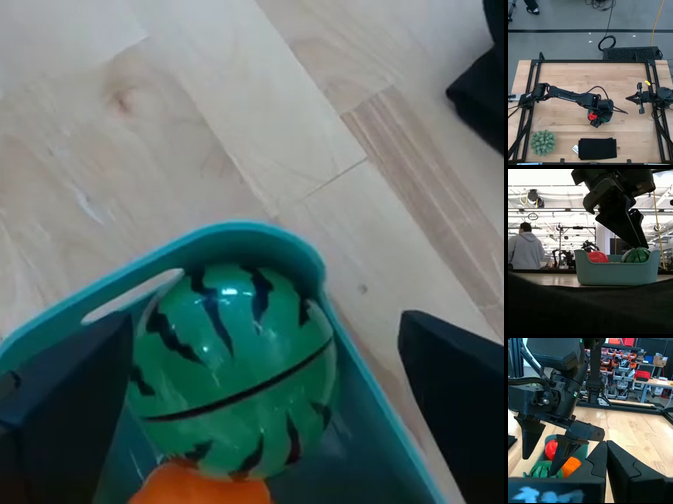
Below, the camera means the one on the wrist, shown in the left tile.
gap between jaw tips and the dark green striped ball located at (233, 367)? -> 0.5 inches
